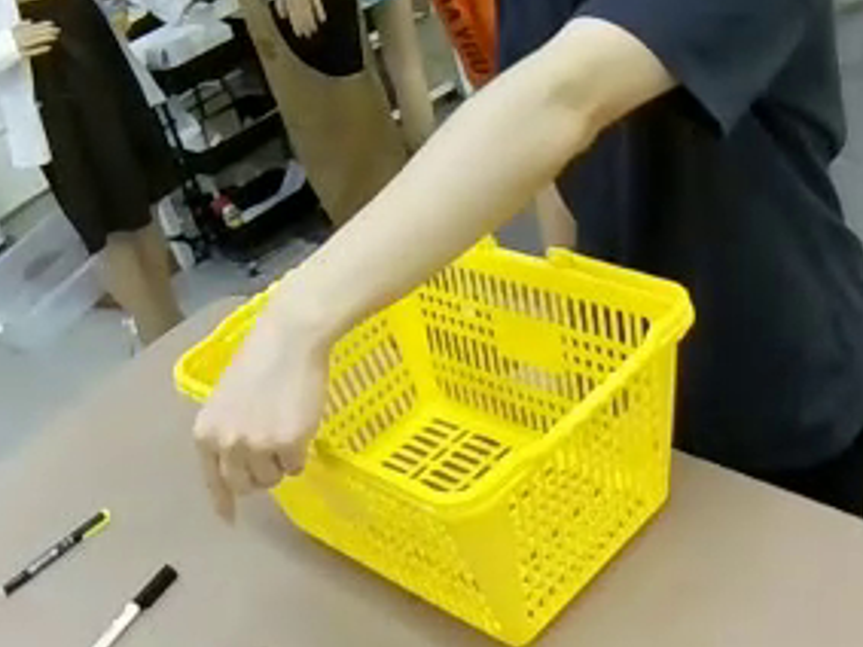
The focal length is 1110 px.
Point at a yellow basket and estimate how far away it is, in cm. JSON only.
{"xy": [498, 517], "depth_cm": 69.0}
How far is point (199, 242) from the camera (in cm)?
354.2
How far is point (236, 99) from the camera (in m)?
3.346
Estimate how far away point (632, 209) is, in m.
0.918
